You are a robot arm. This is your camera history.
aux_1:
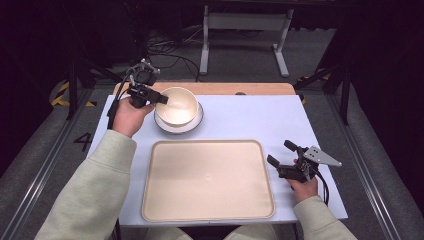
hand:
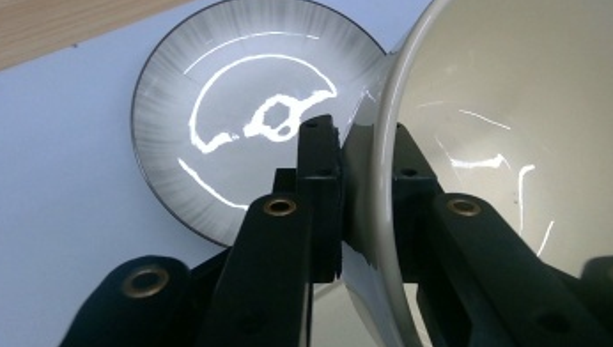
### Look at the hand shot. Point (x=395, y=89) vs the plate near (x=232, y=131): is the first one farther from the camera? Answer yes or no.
No

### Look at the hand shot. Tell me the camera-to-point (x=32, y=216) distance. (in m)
0.248

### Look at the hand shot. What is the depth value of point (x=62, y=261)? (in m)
0.243

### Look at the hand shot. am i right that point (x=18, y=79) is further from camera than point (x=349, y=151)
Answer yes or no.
Yes

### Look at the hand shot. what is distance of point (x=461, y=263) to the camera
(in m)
0.060

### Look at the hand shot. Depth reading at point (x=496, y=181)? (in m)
0.155

